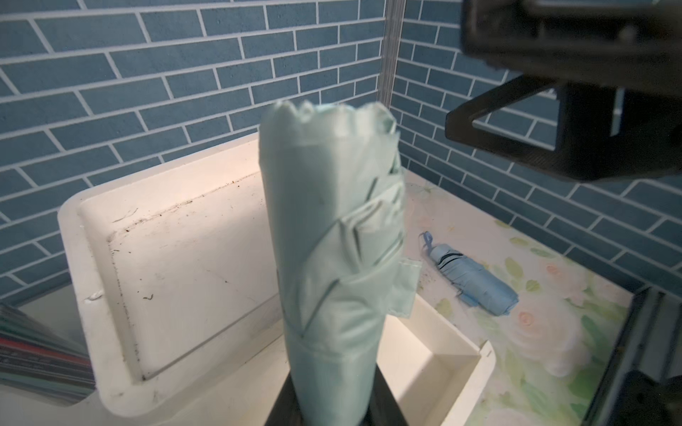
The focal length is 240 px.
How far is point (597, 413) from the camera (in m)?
0.334
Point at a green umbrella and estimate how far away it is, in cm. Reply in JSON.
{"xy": [330, 160], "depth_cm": 4.6}
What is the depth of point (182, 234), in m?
0.222
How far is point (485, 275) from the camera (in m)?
0.442
